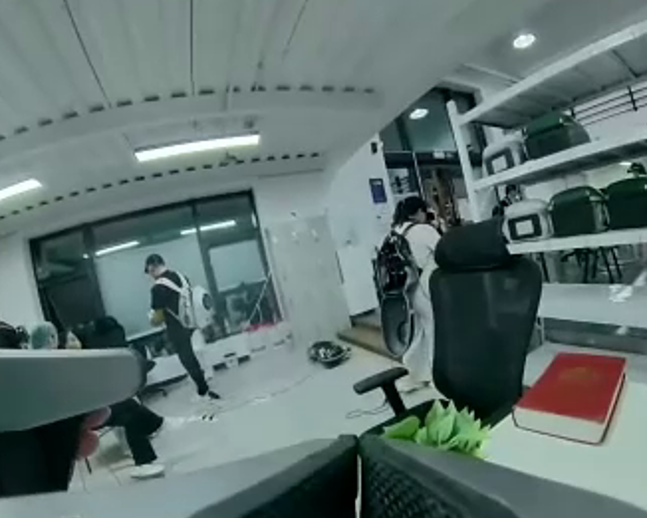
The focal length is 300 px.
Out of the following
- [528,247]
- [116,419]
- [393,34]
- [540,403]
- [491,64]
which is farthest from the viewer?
[491,64]

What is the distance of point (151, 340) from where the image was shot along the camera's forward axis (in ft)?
13.819

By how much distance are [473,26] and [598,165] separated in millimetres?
1558

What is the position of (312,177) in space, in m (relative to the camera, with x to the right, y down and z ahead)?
(-0.191, -1.357, 4.994)

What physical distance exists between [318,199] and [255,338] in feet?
7.939

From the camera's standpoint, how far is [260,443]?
2001mm

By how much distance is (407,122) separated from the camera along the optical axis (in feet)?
20.513

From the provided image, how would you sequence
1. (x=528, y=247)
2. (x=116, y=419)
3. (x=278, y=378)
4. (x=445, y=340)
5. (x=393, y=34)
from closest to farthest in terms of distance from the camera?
(x=445, y=340) < (x=528, y=247) < (x=116, y=419) < (x=393, y=34) < (x=278, y=378)

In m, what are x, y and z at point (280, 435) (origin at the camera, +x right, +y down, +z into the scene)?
(-0.350, 1.335, 2.065)

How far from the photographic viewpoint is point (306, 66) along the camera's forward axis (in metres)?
2.538

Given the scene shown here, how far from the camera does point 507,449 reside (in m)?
0.414

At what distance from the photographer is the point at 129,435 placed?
1765 millimetres

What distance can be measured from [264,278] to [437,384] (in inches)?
154.80

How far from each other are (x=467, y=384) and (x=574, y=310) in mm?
907

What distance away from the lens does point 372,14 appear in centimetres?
198.1

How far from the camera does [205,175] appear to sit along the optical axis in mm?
4516

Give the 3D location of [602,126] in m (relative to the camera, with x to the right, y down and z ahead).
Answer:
(5.769, -3.029, 4.636)

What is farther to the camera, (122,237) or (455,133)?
(122,237)

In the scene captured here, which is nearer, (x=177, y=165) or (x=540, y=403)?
(x=540, y=403)

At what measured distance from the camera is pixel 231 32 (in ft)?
6.362

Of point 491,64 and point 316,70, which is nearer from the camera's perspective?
point 316,70

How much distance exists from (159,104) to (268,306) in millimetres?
3192

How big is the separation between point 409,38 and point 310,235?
288.5cm
